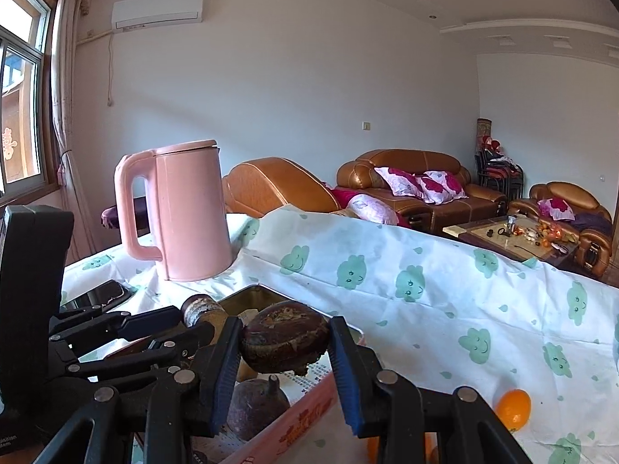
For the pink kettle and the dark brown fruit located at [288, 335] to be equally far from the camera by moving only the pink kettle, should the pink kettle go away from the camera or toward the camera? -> toward the camera
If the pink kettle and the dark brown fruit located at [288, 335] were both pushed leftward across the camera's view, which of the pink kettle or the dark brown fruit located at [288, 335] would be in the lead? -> the pink kettle
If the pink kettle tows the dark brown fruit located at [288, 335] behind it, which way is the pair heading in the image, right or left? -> left
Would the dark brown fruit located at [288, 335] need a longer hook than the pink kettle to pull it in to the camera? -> no
